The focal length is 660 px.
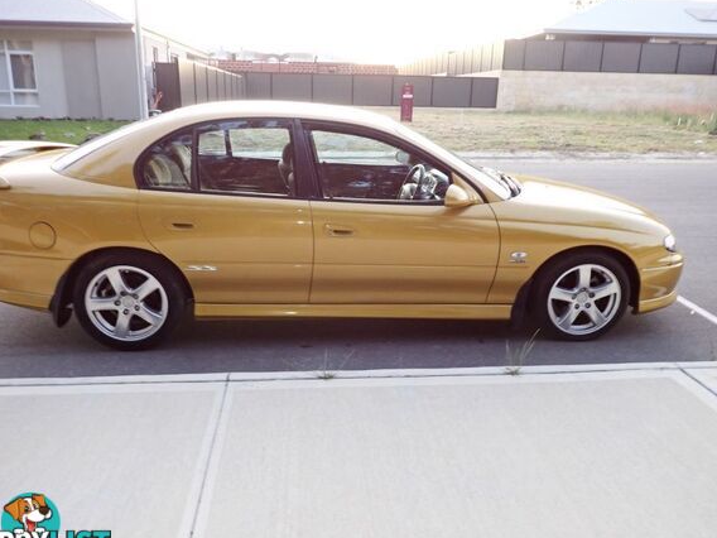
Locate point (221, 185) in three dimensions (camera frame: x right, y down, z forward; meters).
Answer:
(-0.86, -0.53, 4.13)

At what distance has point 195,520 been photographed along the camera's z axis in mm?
2597

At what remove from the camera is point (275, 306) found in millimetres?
4263

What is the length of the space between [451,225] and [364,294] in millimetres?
715

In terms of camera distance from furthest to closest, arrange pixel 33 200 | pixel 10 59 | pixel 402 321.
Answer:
pixel 10 59 → pixel 402 321 → pixel 33 200

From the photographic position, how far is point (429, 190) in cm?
440

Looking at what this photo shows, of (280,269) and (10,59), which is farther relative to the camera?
(10,59)

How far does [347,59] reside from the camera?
78397mm

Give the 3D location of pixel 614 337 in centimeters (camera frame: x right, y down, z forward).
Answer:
(181, 49, 468)

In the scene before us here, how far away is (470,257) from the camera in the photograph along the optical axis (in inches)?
166

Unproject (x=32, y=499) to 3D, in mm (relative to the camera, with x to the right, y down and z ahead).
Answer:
(-1349, 952, 2712)

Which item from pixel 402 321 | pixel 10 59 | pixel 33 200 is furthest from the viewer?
pixel 10 59

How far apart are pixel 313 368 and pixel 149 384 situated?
97 cm

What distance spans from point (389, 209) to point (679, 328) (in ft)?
7.97

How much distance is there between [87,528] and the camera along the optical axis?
8.41 feet

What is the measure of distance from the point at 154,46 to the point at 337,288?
29.2m

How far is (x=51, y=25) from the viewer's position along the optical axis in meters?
21.9

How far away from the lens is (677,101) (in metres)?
37.4

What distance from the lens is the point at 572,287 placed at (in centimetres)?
446

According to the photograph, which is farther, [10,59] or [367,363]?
[10,59]

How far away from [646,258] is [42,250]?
12.8ft

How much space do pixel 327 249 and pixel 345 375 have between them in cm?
81

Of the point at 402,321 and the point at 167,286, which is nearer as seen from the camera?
the point at 167,286
